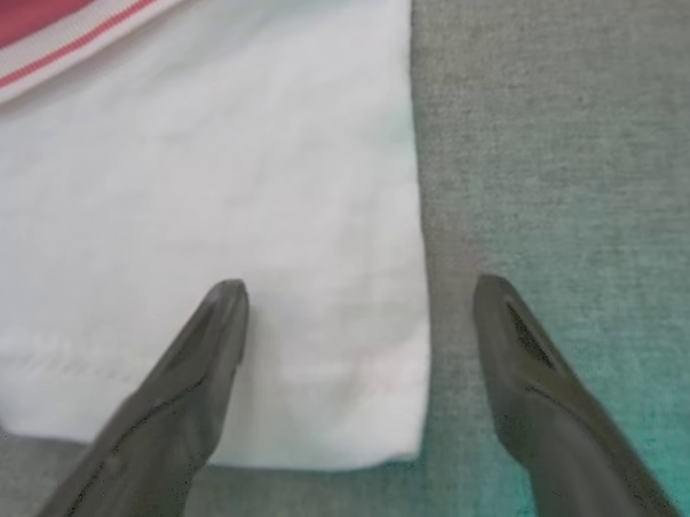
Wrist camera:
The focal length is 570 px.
[request] Looking at this photo, what's the depth of the spot at pixel (167, 31)?
[reply] 135 millimeters
[request] Any idea how far the spot at pixel (30, 253) is from the spot at pixel (167, 31)?
[reply] 61 millimeters
[request] Depth estimate for the spot at pixel (270, 464), please.
[reply] 96 millimeters
[request] Report the depth value at the spot at pixel (446, 422).
[reply] 93 millimeters
[request] Say whether the spot at pixel (442, 38) sits closer to the lens than the spot at pixel (641, 285) does.
[reply] No
[request] How far does the camera sit from the spot at pixel (30, 253)?
[reply] 115 millimeters
[request] How long would a straight line from the spot at pixel (270, 464) to the spot at pixel (641, 285) be?
[reply] 70 millimeters
